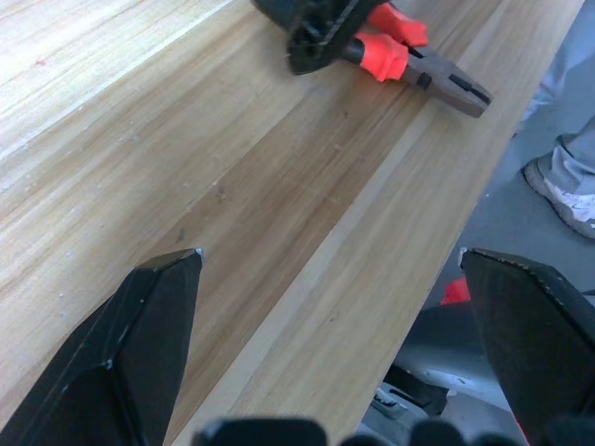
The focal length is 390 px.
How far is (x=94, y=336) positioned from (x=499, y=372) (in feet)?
0.270

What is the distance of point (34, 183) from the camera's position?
163mm

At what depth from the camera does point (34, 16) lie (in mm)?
199

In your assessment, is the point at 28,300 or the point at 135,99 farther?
the point at 135,99

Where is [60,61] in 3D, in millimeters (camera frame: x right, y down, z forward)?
(-116, -79, 191)

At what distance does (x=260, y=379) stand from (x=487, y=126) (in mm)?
198

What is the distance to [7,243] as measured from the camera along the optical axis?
0.152 metres

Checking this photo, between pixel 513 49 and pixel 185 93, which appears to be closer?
pixel 185 93

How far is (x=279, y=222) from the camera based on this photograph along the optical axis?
0.602 ft

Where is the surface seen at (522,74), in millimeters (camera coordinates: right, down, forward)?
(156, -103, 267)

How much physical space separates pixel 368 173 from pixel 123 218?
0.121 metres

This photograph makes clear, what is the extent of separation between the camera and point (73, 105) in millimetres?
182

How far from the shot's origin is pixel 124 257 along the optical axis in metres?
0.160

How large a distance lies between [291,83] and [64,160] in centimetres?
12.0

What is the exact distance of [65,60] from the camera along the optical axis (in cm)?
19.2

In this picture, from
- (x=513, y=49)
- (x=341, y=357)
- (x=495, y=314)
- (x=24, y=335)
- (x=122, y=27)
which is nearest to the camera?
(x=495, y=314)

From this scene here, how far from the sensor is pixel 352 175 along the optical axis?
0.665ft

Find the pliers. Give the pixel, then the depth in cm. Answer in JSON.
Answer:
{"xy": [380, 38], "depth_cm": 21.1}
